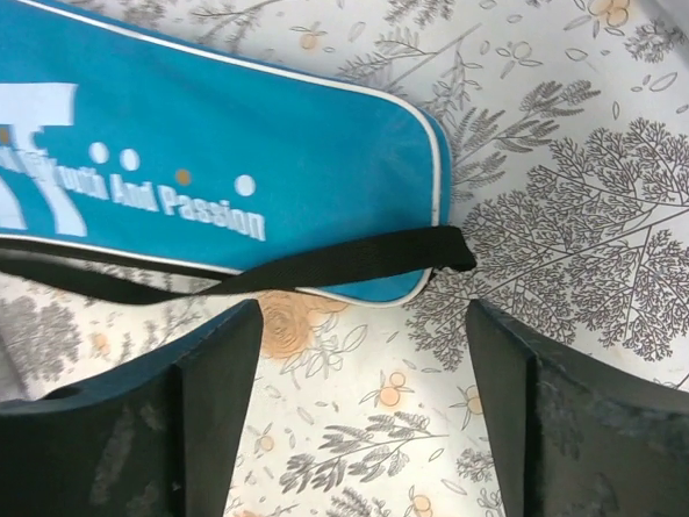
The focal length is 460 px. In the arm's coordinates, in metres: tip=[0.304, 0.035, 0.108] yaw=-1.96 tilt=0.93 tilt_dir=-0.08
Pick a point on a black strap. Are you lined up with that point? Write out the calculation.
Black strap: at (399, 253)
Where the gripper would land if lowered straight down: (434, 290)
Error right in the image ≈ -0.004 m
Error up in the image ≈ 0.019 m
Image right, in the arm's axes = (cos(yaw), sin(yaw)) = (cos(-1.96), sin(-1.96)) = (-0.379, -0.925)
Image up, in the arm's axes = (-sin(yaw), cos(yaw)) = (0.925, -0.379)
Move = error right · image right + error up · image up = -0.004 · (-0.379, -0.925) + 0.019 · (0.925, -0.379) = (0.019, -0.004) m
Target = tip + move = (0.304, 0.035) + (0.019, -0.004) = (0.323, 0.031) m
Distance to move = √(0.019² + (-0.004)²) = 0.019 m
Lined up (within 0.02 m)? 0.019 < 0.02, so yes
